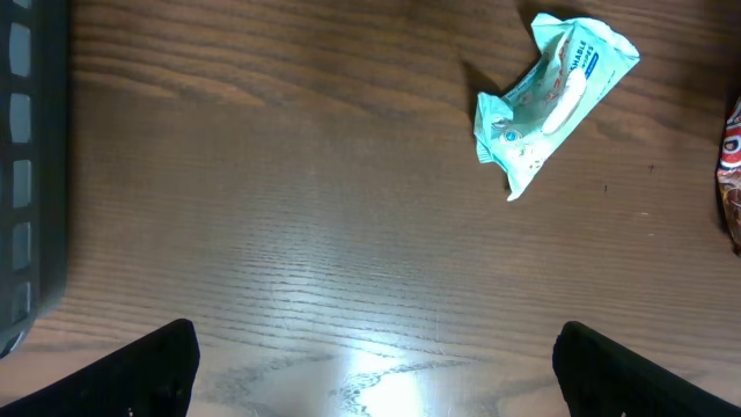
how far sideways is the mint packet located at column 526, row 122 from the tool tip
Right 0.098 m.
you need to point at the mint packet located at column 526, row 122 - up or down in your camera picture?
Up.
Along the gripper's pointing direction, would the mint packet located at column 526, row 122 lie beyond a 0.3 m advance? Answer yes or no.
No.
